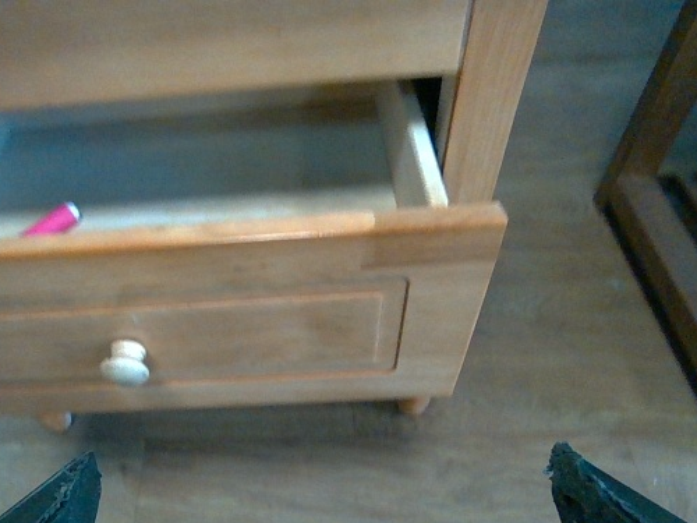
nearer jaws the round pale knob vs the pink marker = round pale knob
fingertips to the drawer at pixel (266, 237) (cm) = 15.9
